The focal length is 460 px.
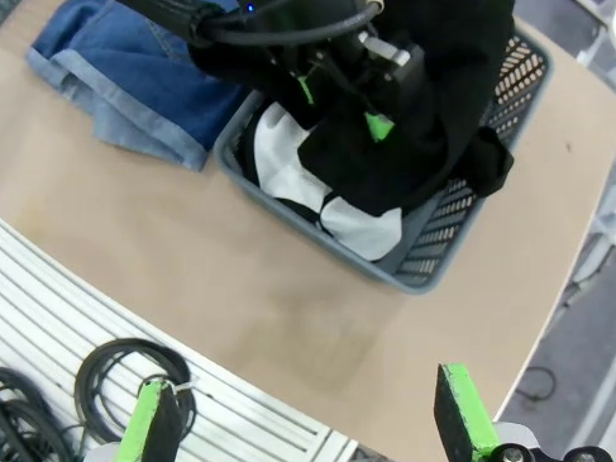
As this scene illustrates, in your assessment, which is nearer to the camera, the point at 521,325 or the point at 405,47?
the point at 405,47

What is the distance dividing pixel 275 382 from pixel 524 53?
0.449m

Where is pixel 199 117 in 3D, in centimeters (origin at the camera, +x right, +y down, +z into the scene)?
(-11.8, -12.4, 48.2)

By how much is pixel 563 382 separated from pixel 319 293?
1353 millimetres

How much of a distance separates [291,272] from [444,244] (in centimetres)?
17.1

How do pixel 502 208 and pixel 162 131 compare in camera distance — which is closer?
pixel 162 131

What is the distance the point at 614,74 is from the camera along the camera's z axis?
1.500 m

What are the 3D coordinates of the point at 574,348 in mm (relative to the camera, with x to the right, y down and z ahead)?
(952, 407, 1416)

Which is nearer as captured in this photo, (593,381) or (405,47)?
(405,47)

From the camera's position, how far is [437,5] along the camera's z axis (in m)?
0.355

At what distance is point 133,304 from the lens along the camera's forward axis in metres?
0.480

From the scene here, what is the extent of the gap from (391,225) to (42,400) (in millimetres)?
563

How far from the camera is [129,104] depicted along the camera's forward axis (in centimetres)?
46.8

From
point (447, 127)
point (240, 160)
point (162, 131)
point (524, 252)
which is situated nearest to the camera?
point (447, 127)

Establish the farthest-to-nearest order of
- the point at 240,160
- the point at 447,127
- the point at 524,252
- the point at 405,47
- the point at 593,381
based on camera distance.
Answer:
the point at 593,381, the point at 524,252, the point at 240,160, the point at 447,127, the point at 405,47

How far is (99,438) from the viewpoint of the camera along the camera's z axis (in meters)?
0.574

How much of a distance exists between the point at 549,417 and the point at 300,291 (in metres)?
1.367

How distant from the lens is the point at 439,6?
354 millimetres

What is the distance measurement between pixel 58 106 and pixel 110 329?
315mm

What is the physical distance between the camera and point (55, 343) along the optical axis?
0.602 meters

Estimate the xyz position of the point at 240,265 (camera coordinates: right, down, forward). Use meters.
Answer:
(-0.072, 0.036, 0.493)

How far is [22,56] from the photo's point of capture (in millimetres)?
510

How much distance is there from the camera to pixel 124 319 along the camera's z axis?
0.613 meters
